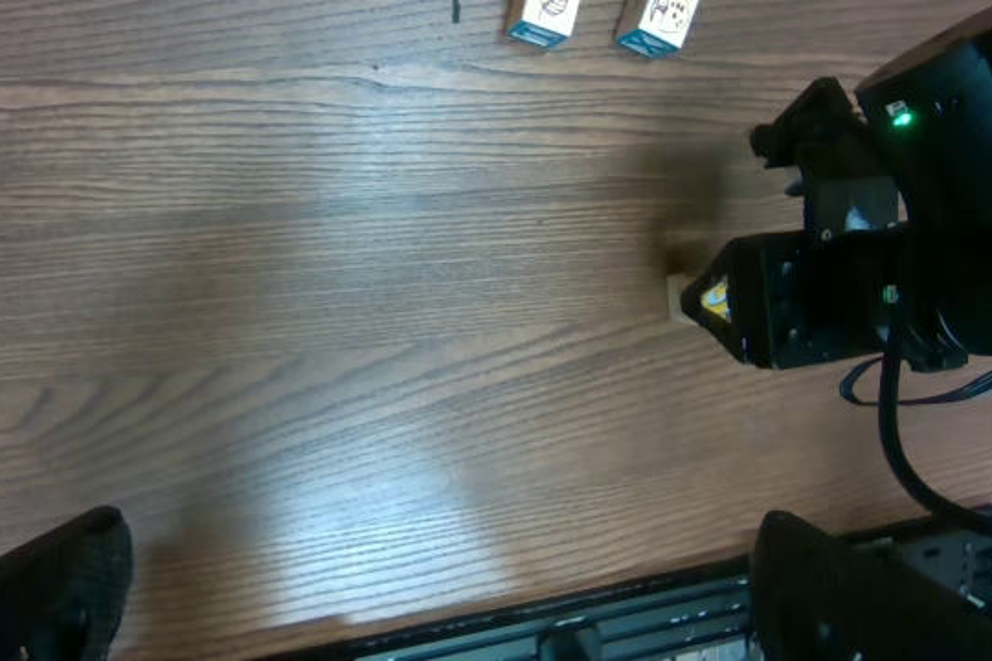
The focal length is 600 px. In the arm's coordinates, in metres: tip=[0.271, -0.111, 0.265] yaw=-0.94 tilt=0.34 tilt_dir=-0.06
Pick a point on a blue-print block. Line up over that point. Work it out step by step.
Blue-print block: pixel (638, 39)
Going straight down, the gripper lands at: (330, 299)
Gap right in the picture ≈ 0.179 m
Gap up in the picture ≈ 0.153 m
Picture right, in the arm's axes = (cos(yaw), sin(yaw)) = (cos(-0.94), sin(-0.94)) = (0.590, -0.808)
Picture up, in the arm's axes = (-sin(yaw), cos(yaw)) = (0.808, 0.590)
Move = gap right · picture right + gap up · picture up = 0.179 · (0.590, -0.808) + 0.153 · (0.808, 0.590) = (0.229, -0.054) m
New position = tip + move = (0.271, -0.111) + (0.229, -0.054) = (0.500, -0.165) m
Distance to move = √(0.229² + (-0.054)²) = 0.235 m
Lined up before the move (within 0.02 m)? 0.235 ≥ 0.02, so no
